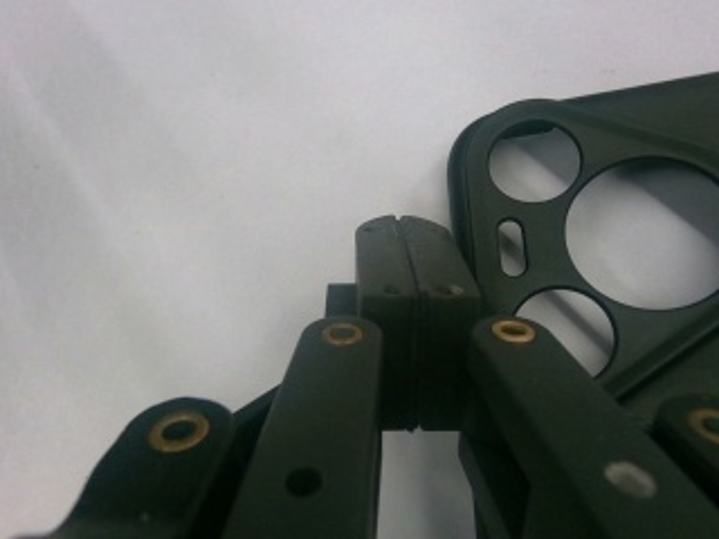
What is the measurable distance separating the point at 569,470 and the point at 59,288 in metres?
0.143

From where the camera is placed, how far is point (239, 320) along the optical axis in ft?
0.397

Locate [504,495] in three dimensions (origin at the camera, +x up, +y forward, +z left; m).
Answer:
(-0.029, 0.063, -0.019)

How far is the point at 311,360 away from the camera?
6.7cm

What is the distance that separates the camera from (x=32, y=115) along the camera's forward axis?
6.61 inches

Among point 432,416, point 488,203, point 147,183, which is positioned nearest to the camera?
point 432,416

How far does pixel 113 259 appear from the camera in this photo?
0.138 metres

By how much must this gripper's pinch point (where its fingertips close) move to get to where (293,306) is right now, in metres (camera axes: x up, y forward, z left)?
(-0.002, 0.005, 0.026)

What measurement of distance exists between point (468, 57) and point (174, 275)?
9.6 cm

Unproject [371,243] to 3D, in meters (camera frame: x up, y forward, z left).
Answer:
(0.005, 0.094, -0.002)

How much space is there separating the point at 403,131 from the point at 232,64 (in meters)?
0.062

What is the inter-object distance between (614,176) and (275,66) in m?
0.097

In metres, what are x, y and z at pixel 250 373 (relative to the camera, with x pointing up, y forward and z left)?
(-0.025, 0.116, 0.026)

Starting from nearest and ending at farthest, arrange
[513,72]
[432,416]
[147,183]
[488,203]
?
[432,416] → [488,203] → [513,72] → [147,183]

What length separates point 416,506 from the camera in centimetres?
9.7

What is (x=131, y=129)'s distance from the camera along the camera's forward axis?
152mm

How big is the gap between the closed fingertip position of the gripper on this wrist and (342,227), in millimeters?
23

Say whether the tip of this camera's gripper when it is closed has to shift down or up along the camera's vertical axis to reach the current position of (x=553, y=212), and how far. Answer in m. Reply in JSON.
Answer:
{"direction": "up", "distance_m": 0.018}

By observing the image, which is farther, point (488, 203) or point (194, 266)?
point (194, 266)

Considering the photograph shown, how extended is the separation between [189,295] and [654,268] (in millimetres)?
108

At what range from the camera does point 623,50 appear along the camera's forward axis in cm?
11.3

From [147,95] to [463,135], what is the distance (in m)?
0.105

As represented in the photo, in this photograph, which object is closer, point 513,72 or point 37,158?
point 513,72

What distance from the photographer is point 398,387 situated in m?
0.078

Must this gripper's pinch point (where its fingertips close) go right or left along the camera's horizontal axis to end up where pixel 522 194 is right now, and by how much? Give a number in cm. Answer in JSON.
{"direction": "right", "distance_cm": 2.7}

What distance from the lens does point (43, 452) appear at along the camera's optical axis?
12.6cm

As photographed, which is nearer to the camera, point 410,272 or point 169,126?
point 410,272
